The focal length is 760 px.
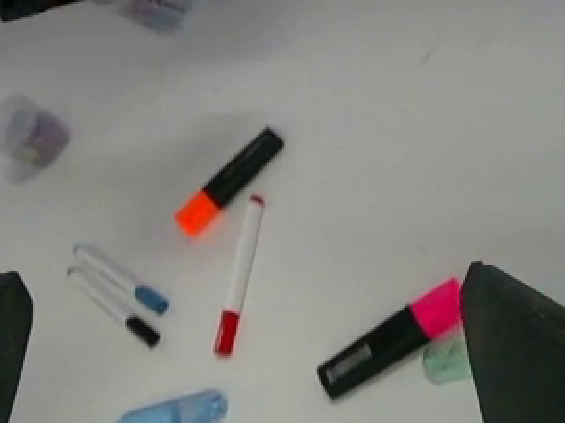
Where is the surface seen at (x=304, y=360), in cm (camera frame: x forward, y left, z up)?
(49.6, -1.4, -9.6)

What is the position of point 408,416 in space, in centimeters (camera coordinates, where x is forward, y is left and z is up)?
(44.6, -7.3, -11.9)

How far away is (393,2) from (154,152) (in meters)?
0.24

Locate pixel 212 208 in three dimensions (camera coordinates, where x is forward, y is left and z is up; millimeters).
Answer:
(583, 54, 2)

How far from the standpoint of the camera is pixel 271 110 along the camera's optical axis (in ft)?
2.02

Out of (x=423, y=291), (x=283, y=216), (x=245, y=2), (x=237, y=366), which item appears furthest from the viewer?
(x=245, y=2)

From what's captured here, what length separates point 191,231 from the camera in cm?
58.9

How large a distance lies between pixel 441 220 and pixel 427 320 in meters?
0.07

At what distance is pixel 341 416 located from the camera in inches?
18.35

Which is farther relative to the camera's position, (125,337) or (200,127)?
(200,127)

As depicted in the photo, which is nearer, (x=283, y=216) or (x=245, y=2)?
(x=283, y=216)

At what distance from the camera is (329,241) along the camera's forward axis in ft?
1.73

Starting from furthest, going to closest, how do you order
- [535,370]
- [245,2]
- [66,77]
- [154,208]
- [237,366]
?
[66,77] > [245,2] > [154,208] > [237,366] > [535,370]

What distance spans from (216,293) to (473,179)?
0.20 metres

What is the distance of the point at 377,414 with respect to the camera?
1.492 ft

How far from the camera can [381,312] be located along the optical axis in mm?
484

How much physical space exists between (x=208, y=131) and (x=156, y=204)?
75 mm

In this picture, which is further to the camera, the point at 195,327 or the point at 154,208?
the point at 154,208

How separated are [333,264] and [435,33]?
19.2cm

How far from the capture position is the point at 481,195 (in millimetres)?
486

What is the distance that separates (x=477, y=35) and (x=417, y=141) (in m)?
0.09

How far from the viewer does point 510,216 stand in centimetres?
46.9

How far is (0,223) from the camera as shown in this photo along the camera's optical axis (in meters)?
0.73
